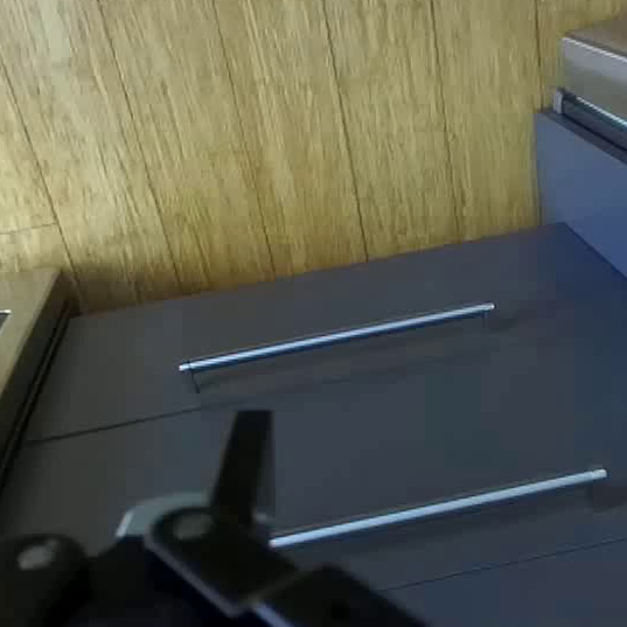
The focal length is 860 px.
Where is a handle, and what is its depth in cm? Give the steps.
Position in the image: (396, 325)
Edge pixels: (178, 368), (494, 306)
Span in the image = √((494 - 178)² + (368 - 306)²) = 322 px
True span ≈ 34.3 cm
Depth = focal length × true span / span in the image = 860 × 34.3 / 322 = 91.6 cm
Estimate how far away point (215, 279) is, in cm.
123.4
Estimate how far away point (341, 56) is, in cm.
111.3
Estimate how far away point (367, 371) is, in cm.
87.2
